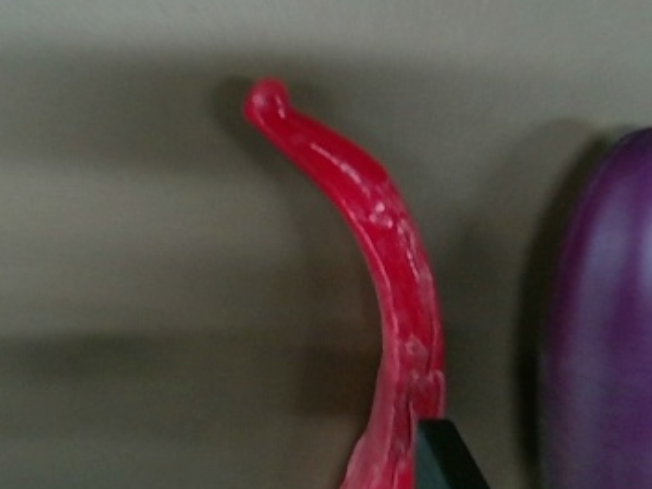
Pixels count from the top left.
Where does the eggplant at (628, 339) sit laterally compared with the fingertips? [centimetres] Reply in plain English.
The arm's lateral step to align the jaws with the eggplant at (628, 339) is 10.6cm to the right.
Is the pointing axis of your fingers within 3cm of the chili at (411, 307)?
no
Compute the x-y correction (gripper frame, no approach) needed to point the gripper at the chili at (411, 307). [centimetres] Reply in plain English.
The in-plane displacement from the gripper axis to the chili at (411, 307) amounts to 5.2cm to the right and 2.2cm up.
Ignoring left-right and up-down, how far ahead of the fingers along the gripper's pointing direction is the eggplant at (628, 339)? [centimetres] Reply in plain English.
The approach depth from the fingertips to the eggplant at (628, 339) is about 1.9cm.
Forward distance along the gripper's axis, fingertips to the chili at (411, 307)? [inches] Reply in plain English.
The chili at (411, 307) lies ahead of the gripper tips, along the gripper axis, by 1.0in.
